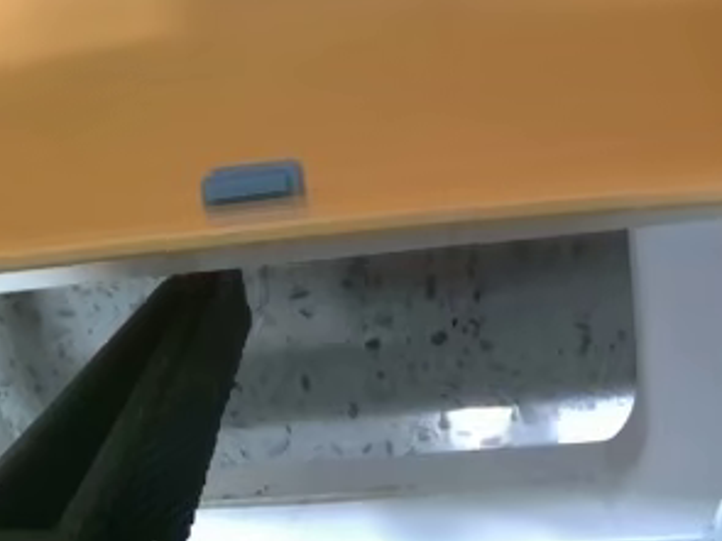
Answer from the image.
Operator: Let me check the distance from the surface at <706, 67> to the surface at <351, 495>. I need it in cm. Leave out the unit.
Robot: 9.5
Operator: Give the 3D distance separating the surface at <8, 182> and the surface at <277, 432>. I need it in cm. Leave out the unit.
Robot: 7.1
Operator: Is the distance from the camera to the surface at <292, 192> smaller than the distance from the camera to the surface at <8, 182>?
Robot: yes
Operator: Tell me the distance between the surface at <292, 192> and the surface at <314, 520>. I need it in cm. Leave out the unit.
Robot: 5.3
